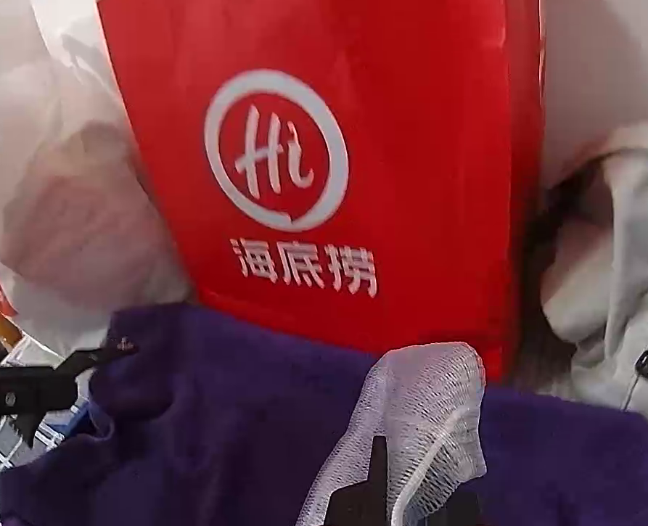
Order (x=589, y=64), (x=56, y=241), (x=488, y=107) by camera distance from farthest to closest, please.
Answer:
(x=56, y=241), (x=589, y=64), (x=488, y=107)

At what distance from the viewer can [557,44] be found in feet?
0.74

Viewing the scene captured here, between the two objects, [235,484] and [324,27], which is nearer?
[324,27]

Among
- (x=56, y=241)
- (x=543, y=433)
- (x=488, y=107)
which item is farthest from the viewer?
(x=56, y=241)

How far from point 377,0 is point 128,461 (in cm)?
29.4

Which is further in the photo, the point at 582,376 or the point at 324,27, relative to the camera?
the point at 582,376

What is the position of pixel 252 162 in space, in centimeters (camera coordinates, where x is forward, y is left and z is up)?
(22.6, 3.8, 5.2)

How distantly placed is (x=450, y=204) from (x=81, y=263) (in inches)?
10.29

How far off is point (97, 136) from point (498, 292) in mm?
334

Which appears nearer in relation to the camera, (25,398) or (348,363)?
(25,398)

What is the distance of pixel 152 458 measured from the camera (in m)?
0.26

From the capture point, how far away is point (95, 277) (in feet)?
1.01

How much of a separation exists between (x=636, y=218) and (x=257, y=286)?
0.717ft

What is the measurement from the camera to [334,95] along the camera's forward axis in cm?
18.5

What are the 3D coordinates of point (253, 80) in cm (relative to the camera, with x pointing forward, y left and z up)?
(19.9, 3.6, 8.6)

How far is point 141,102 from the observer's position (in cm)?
24.4

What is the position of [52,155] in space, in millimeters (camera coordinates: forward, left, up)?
(281, 203, 86)

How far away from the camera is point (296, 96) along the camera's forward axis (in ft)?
0.63

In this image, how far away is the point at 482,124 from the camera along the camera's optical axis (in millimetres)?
164

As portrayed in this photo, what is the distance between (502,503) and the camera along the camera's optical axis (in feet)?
0.61

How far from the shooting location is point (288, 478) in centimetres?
23.0

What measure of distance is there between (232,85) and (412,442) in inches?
7.07

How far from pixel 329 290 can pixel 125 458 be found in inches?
7.00
